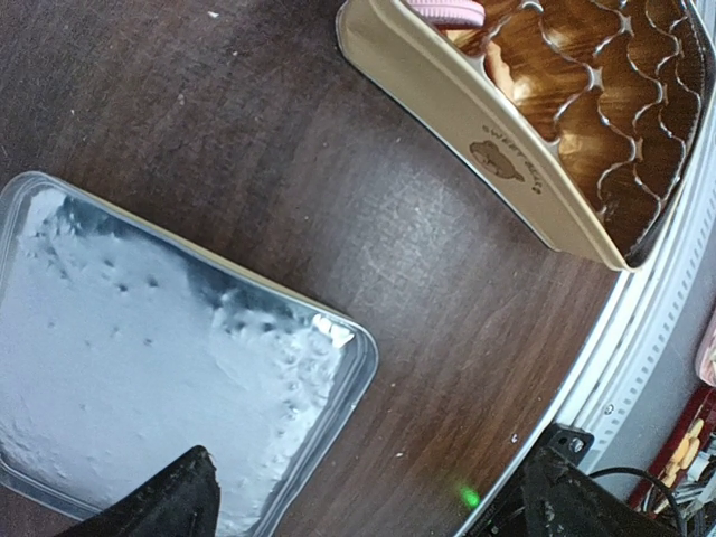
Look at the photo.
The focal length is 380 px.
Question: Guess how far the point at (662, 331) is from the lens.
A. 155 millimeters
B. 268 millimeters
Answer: B

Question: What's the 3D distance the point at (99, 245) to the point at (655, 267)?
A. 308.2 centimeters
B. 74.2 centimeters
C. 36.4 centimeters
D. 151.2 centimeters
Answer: C

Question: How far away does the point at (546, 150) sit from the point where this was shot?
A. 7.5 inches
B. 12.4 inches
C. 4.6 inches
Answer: C

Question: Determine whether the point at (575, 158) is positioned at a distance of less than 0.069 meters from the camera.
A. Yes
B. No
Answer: B

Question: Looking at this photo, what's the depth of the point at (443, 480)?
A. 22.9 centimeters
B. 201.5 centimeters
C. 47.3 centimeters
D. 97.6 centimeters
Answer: A

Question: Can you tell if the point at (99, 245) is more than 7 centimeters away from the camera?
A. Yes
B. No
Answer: A

